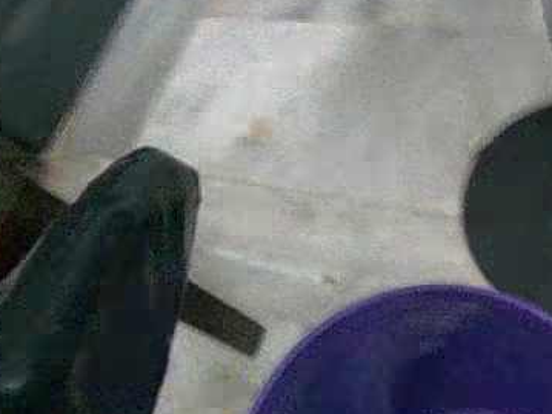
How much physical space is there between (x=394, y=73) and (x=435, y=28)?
0.090m

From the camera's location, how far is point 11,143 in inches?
39.10

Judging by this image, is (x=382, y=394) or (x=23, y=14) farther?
(x=23, y=14)

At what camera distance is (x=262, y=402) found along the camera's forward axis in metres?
0.434

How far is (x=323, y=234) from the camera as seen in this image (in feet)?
2.643

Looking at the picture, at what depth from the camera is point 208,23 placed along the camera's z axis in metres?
1.027

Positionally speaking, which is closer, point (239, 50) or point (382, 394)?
point (382, 394)

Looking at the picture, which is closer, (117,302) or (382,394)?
(117,302)

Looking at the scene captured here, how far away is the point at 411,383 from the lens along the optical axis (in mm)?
559

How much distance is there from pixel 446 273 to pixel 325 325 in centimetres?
33.4

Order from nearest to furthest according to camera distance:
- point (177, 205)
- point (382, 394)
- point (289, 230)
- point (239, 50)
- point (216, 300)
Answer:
point (177, 205), point (382, 394), point (216, 300), point (289, 230), point (239, 50)

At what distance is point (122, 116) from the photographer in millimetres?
1013

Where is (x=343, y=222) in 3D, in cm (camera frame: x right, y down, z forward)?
(8.7, 2.0, 80.1)

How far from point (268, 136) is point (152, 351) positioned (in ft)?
2.679

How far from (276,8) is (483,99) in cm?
37.9

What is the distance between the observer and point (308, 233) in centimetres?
81.5

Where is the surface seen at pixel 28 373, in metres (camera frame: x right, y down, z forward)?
(-0.022, 0.015, 0.060)

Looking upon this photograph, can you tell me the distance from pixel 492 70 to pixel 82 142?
0.635m

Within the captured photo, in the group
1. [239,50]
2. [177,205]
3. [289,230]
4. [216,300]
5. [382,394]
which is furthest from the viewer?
[239,50]

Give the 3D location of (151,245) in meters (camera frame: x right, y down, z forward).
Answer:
(-0.016, 0.005, 0.084)

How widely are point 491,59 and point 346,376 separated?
509 mm

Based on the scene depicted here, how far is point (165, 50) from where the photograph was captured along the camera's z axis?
103.8 centimetres

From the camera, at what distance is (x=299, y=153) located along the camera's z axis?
0.865 m
